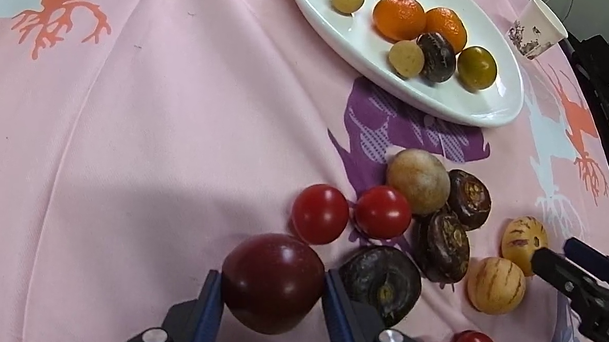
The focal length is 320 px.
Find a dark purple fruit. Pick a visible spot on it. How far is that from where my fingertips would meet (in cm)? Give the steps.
Where the fingertips would meet: pixel (271, 280), depth ~ 13.1 cm
Dark purple fruit: pixel (272, 275), depth ~ 10.8 cm
Ahead = object depth - fingertip depth = 10.8 - 13.1 = -2.3 cm
Right of the fingertips ~ 0.1 cm
Down from the fingertips ~ -0.8 cm
Total distance = sqrt(ahead**2 + right**2 + down**2) = sqrt((-2.3)**2 + 0.1**2 + (-0.8)**2) = 2.4 cm
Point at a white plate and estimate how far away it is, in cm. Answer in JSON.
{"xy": [359, 37], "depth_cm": 22.8}
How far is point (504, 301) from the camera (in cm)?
14.8
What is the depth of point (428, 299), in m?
0.169
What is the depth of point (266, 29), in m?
0.213
